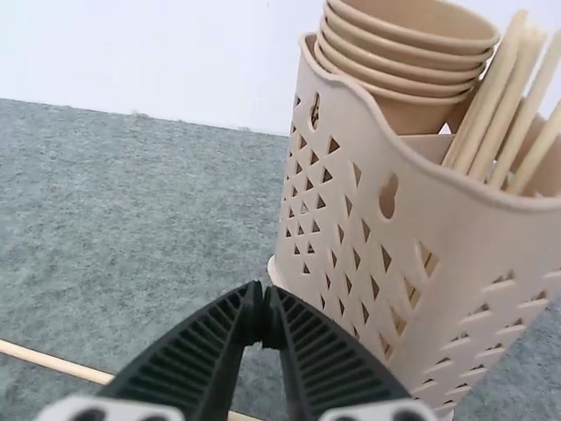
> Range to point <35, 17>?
394 millimetres
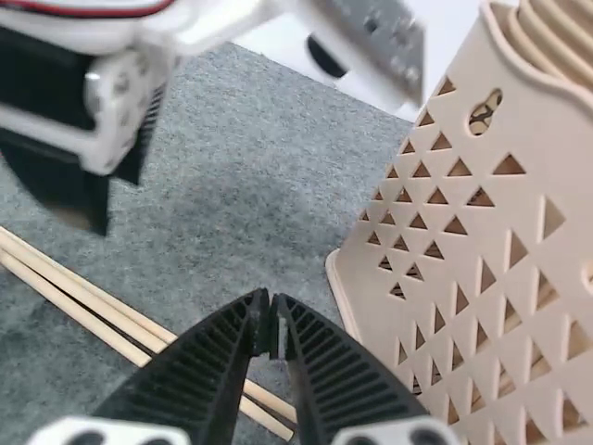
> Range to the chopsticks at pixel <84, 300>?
193 millimetres
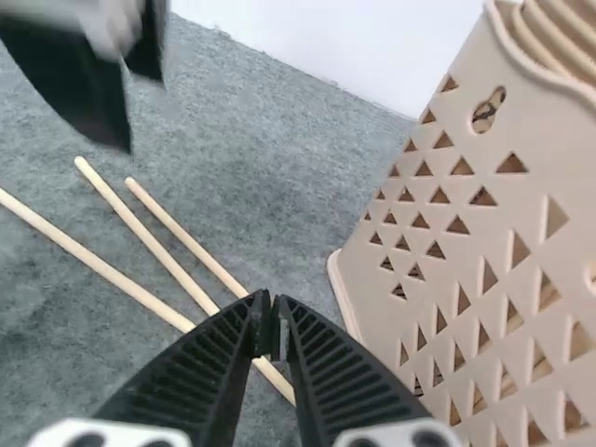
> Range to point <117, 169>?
254 millimetres
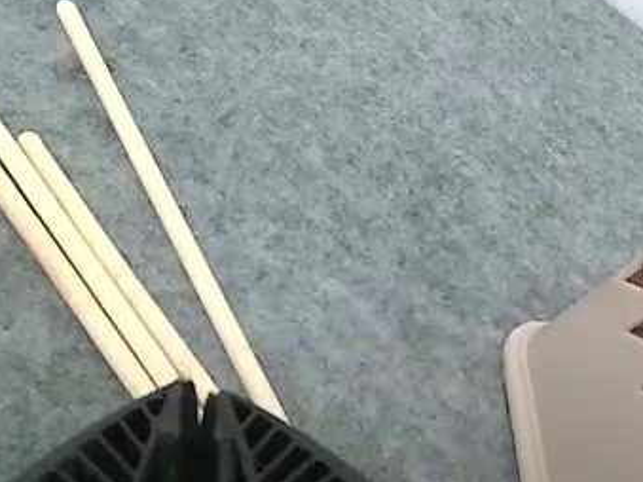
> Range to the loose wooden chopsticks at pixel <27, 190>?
204 millimetres
